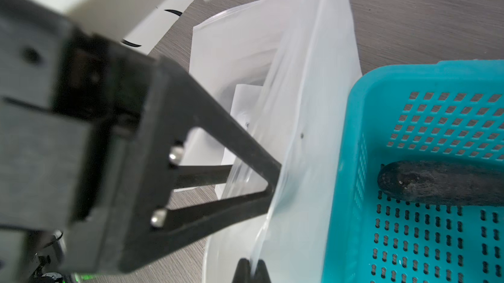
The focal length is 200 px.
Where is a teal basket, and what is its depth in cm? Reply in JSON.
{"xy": [454, 269], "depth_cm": 19.5}
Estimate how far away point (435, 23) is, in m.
0.282
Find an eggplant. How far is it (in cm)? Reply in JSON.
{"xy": [432, 182], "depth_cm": 18.9}
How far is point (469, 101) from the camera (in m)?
0.162
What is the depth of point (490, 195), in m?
0.178
